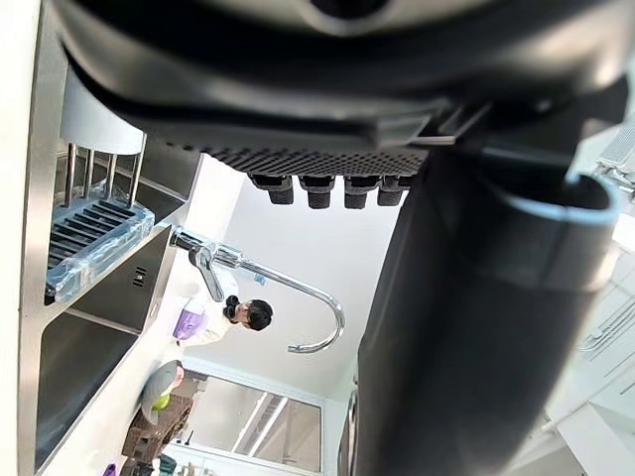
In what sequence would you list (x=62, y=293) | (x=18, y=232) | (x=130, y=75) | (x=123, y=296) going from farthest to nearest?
(x=123, y=296)
(x=62, y=293)
(x=18, y=232)
(x=130, y=75)

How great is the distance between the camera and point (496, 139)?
4.5cm

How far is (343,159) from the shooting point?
67mm

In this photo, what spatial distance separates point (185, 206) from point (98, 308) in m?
0.286

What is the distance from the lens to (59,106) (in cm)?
19.6

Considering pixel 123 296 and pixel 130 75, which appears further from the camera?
pixel 123 296

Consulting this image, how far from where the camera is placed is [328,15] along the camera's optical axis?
0.114ft

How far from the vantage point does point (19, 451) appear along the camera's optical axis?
30.5 centimetres

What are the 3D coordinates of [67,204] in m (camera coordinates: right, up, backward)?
(-0.327, 0.060, -0.361)

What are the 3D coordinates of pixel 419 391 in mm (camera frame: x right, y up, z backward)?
(16, -26, -55)

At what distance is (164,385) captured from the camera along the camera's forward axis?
0.918 meters

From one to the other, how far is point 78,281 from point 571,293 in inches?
15.58

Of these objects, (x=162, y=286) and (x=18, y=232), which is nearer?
(x=18, y=232)

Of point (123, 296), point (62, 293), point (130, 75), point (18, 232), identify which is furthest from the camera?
point (123, 296)

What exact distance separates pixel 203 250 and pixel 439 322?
56.3 cm

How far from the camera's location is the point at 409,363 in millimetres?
55

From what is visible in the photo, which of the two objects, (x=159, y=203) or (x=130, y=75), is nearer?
(x=130, y=75)

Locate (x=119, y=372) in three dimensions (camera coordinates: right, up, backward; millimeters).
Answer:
(-440, -246, -607)

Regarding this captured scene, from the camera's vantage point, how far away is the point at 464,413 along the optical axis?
51 mm

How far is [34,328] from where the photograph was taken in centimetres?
26.4

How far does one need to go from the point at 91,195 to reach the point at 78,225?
76 mm

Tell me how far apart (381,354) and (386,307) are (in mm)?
10

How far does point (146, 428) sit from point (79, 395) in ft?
1.968
